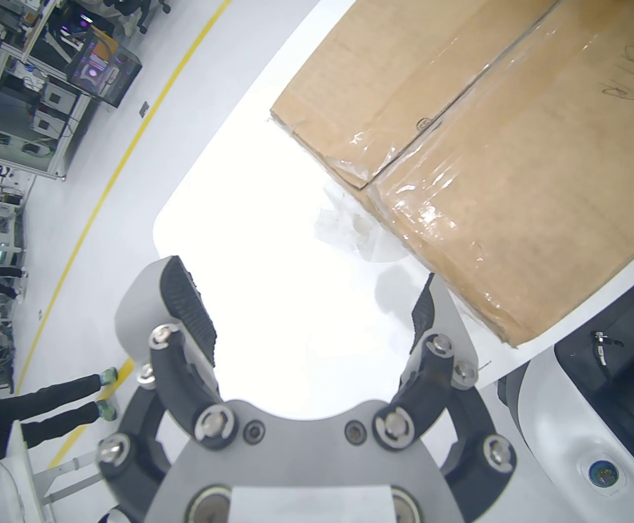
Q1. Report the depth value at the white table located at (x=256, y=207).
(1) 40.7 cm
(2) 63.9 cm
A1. (1) 40.7 cm

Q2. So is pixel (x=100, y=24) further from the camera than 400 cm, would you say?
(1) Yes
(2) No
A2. (2) No

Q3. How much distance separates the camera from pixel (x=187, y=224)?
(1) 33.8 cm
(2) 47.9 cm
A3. (2) 47.9 cm

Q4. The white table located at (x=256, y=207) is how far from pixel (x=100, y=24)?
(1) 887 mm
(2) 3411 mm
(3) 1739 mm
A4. (2) 3411 mm

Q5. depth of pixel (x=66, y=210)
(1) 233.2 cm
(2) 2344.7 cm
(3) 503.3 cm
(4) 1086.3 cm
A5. (1) 233.2 cm

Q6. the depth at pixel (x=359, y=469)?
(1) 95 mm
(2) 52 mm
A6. (2) 52 mm

